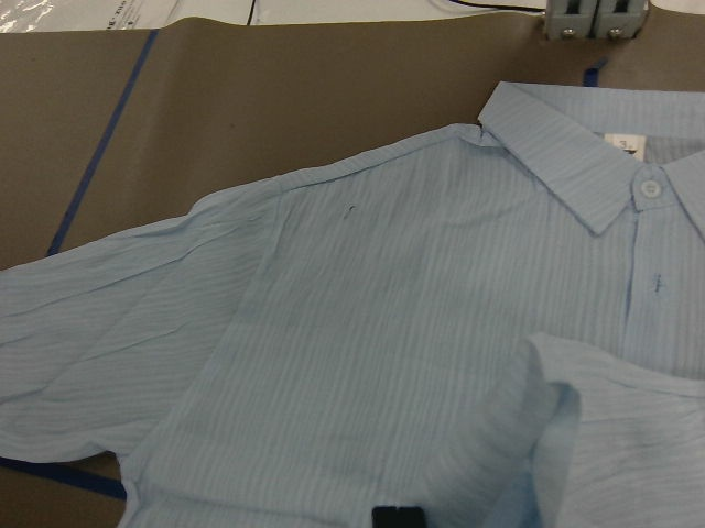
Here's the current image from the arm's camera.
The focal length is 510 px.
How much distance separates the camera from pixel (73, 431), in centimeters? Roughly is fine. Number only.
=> 34
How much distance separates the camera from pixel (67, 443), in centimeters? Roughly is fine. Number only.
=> 33
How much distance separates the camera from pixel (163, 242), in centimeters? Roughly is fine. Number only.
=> 39
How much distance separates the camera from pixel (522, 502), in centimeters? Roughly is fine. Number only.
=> 21
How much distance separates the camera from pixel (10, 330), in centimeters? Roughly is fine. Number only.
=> 38
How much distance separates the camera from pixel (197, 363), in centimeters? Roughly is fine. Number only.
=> 34
